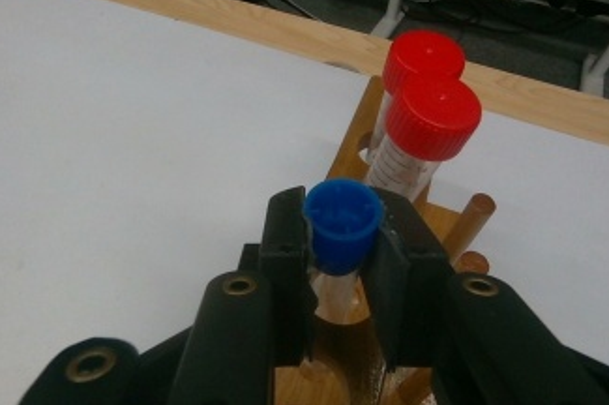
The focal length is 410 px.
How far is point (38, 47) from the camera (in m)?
0.331
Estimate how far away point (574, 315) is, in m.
0.204
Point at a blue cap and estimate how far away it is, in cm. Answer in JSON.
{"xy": [343, 210], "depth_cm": 7.6}
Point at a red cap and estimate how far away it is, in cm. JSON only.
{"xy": [431, 122], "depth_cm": 9.1}
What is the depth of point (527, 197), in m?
0.252
